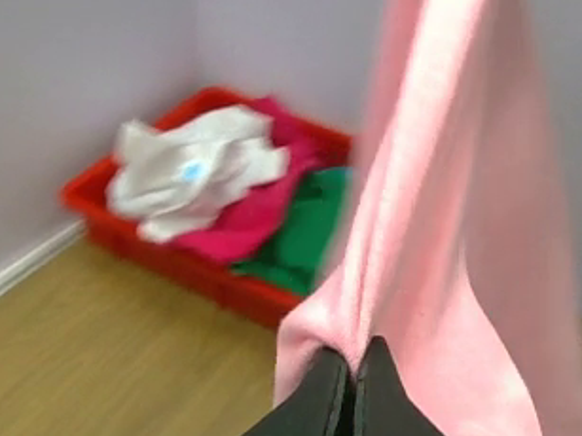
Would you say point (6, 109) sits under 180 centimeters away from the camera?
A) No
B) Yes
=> B) Yes
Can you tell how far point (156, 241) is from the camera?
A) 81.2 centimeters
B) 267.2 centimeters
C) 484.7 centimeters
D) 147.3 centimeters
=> A) 81.2 centimeters
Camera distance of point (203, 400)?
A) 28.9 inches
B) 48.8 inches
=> A) 28.9 inches
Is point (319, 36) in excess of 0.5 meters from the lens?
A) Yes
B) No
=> A) Yes
